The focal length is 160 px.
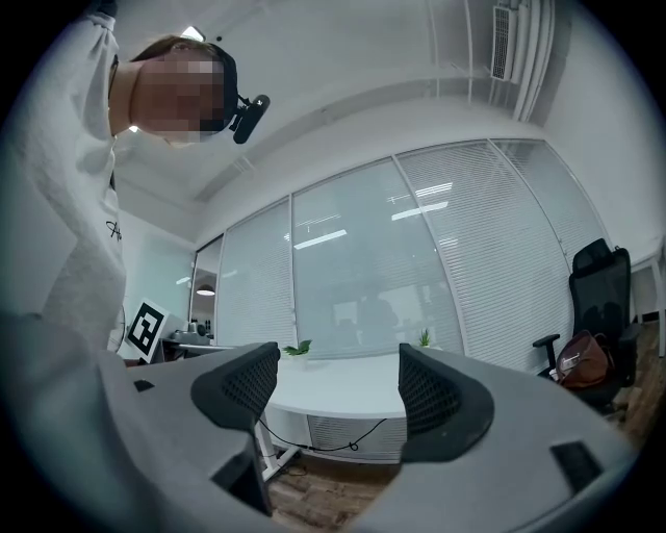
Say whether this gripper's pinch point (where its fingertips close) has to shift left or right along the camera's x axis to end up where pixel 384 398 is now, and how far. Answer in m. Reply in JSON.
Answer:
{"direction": "right", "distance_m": 0.147}

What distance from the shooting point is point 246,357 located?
6.7cm

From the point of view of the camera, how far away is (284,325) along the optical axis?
1125 millimetres

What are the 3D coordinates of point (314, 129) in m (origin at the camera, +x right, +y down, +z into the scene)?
(-0.284, -1.974, 1.833)

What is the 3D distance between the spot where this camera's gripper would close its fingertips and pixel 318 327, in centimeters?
100.1

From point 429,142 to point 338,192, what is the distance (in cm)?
102.8

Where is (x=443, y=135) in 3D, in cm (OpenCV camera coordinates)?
(107.3, -128.9, 109.1)

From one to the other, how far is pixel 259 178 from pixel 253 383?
244.2 centimetres

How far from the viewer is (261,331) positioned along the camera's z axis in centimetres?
118.3

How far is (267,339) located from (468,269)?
4.951 feet

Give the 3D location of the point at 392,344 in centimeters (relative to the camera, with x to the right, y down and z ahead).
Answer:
(34.5, 45.8, 84.9)

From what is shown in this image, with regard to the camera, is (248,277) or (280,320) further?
(248,277)

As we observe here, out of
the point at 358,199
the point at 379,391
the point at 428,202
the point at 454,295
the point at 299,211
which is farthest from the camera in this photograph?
the point at 299,211

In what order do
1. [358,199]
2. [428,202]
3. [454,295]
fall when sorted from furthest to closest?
[358,199]
[428,202]
[454,295]

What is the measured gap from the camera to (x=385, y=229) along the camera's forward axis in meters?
1.067

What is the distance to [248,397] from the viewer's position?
0.057 meters

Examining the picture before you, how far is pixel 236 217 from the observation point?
1804 mm

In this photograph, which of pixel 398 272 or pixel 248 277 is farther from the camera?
pixel 248 277

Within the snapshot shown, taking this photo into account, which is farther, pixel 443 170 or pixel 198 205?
pixel 198 205

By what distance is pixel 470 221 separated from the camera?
85.6cm

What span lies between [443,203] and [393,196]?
37.7cm

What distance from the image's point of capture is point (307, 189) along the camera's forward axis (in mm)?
1471

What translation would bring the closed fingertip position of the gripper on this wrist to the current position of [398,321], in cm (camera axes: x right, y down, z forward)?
(38.6, 27.2, 77.1)

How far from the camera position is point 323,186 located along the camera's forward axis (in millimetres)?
1407

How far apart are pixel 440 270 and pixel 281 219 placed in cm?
141.6

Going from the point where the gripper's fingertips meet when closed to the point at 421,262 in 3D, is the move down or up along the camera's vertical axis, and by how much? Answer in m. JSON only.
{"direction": "up", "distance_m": 0.079}

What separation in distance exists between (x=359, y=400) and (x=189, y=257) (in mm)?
2916
